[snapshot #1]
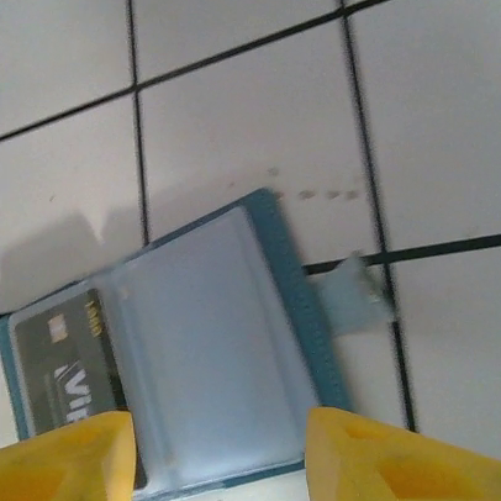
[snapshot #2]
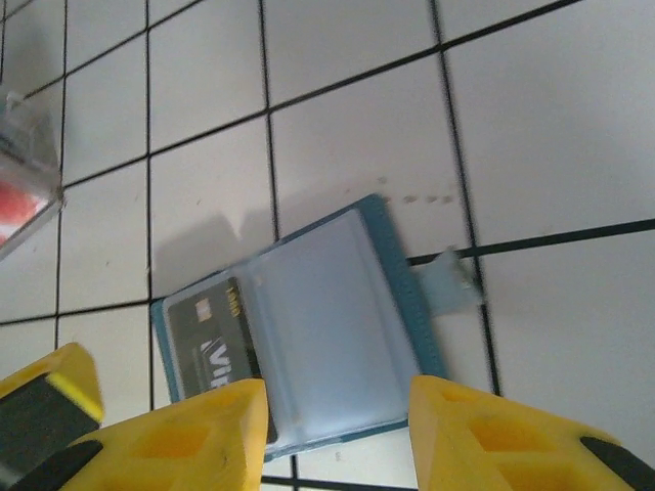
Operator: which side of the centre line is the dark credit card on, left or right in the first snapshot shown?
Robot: left
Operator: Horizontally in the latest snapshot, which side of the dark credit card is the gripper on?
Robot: right
